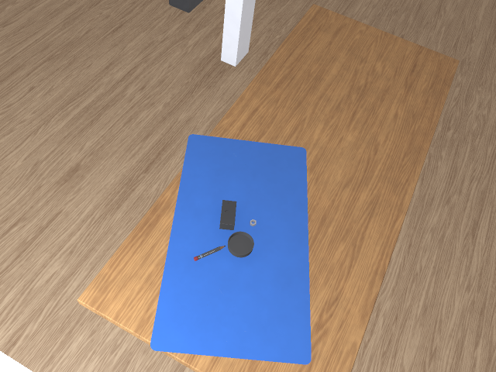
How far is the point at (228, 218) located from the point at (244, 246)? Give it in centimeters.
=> 8.7
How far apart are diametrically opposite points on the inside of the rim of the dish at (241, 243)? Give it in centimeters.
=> 6.6
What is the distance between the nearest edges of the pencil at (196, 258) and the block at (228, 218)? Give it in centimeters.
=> 5.2
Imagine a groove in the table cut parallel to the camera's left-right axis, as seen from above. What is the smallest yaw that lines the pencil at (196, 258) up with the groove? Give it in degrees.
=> 29
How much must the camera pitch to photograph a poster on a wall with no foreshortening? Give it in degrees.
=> 54
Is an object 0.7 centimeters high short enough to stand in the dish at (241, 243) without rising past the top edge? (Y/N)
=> Y
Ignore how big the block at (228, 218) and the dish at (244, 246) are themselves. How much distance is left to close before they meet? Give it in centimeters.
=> 1.6
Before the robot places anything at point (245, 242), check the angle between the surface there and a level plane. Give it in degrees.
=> 0
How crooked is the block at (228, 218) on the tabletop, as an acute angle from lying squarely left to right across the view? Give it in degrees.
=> 87
